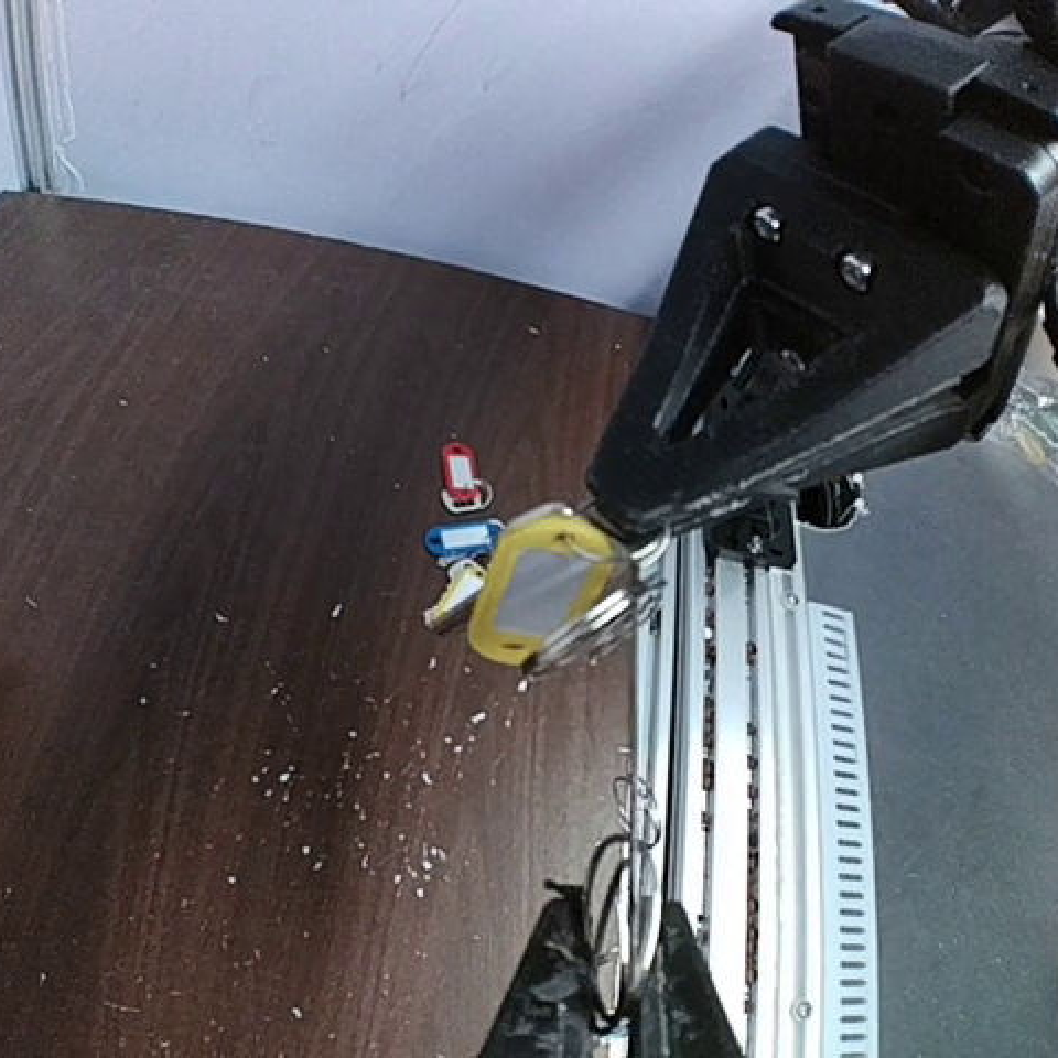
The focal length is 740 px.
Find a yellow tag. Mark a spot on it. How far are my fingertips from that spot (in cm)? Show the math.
Where the fingertips would meet: pixel (614, 930), depth ≈ 9.3 cm
Yellow tag: pixel (554, 567), depth ≈ 13.3 cm
Forward = object depth - fingertip depth = 13.3 - 9.3 = 4.0 cm
Right of the fingertips ≈ -1.0 cm
Down from the fingertips ≈ -4.9 cm
Total distance = √(forward² + right² + down²) = √(4.0² + (-1.0)² + (-4.9)²) = 6.4 cm
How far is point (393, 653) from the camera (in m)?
0.41
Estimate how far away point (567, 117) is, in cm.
55.8
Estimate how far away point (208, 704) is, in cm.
35.4
